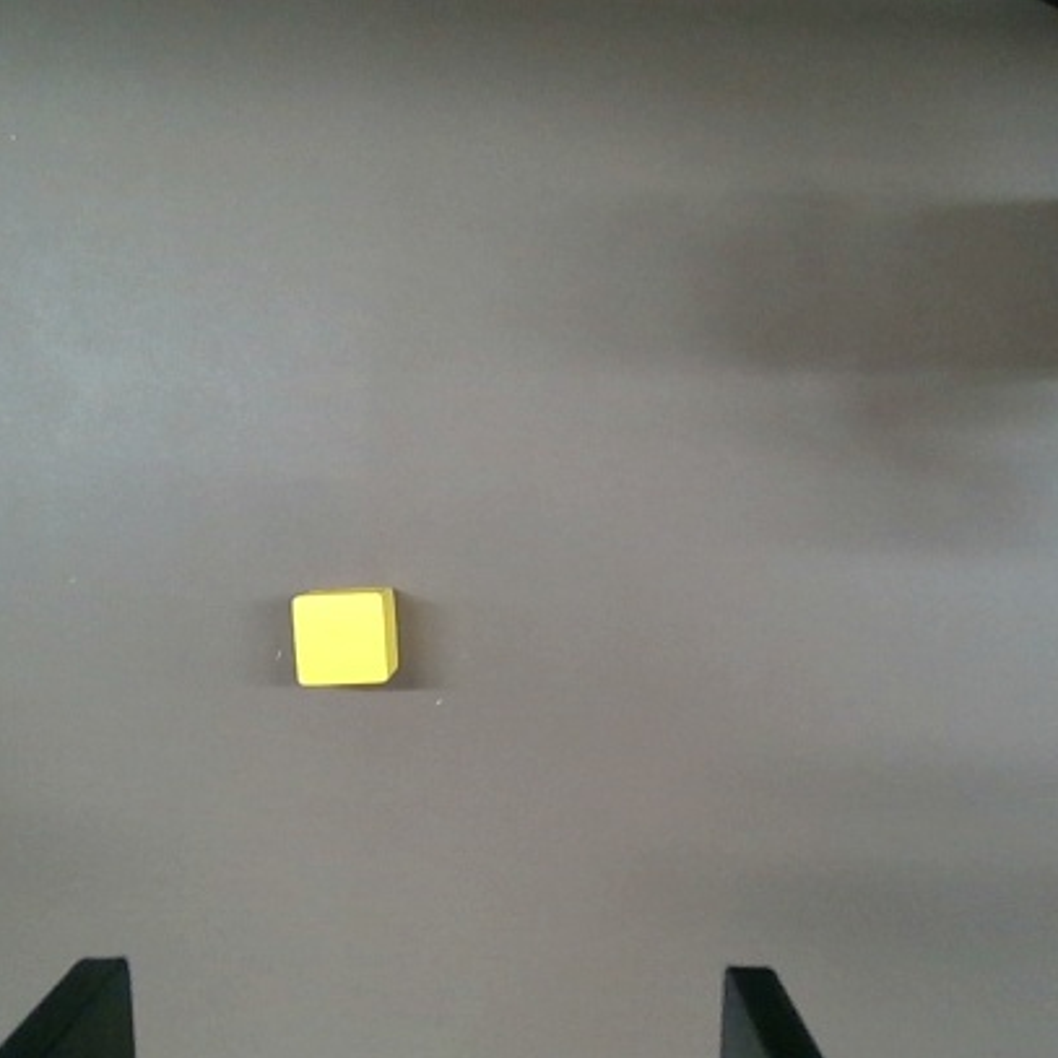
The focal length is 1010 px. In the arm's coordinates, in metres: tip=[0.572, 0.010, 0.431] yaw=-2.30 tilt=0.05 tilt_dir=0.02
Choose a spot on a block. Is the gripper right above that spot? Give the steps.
Block: at (344, 627)
Going straight down, the gripper lands at: (505, 670)
Gap right in the picture ≈ -0.085 m
Gap up in the picture ≈ 0.030 m
Picture right, in the arm's axes = (cos(yaw), sin(yaw)) = (cos(-2.30), sin(-2.30)) = (-0.666, -0.746)
Picture up, in the arm's axes = (-sin(yaw), cos(yaw)) = (0.746, -0.666)
Move = gap right × picture right + gap up × picture up = -0.085 × (-0.666, -0.746) + 0.030 × (0.746, -0.666) = (0.079, 0.043) m
Goal = tip + move = (0.572, 0.010) + (0.079, 0.043) = (0.651, 0.053) m
Distance to move = √(0.079² + 0.043²) = 0.090 m
Lined up (within 0.02 m)? 0.090 ≥ 0.02, so no
